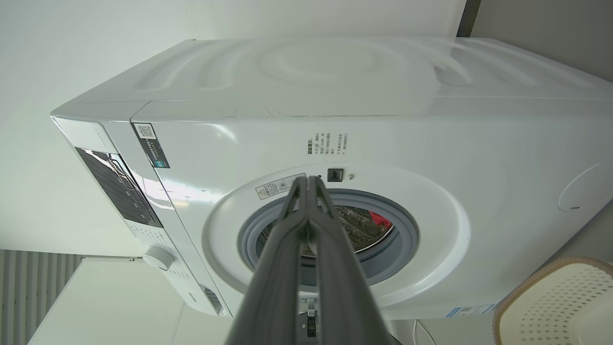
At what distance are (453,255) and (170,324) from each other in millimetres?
1210

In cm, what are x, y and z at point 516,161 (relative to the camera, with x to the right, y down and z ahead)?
(27.5, -0.9, 30.1)

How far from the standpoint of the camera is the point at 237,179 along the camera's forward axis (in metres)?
0.320

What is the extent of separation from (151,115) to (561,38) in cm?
76.2

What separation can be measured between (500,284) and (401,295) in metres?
0.222

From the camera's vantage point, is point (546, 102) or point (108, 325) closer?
point (546, 102)

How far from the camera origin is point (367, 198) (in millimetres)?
368

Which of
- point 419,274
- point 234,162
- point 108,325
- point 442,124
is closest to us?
point 442,124

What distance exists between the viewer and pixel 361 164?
30.3cm

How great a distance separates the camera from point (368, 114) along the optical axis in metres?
0.268

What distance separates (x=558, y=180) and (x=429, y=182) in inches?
7.57

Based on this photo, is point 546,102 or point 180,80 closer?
point 546,102

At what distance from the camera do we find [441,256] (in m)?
0.472

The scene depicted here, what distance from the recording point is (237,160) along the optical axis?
301mm

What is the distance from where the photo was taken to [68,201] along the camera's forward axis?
108.7 centimetres

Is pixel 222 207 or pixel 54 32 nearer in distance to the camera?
pixel 222 207

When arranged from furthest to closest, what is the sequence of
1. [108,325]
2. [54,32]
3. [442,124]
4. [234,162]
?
[108,325] > [54,32] > [234,162] > [442,124]

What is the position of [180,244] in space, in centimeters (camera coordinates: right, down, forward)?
(-22.5, 13.6, 42.2)

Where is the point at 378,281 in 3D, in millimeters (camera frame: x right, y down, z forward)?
(167, 258, 537)

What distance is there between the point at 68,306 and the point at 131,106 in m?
1.478

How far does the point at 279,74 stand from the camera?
391 millimetres

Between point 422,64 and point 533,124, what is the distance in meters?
0.227

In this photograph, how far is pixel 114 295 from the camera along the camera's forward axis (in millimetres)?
1152
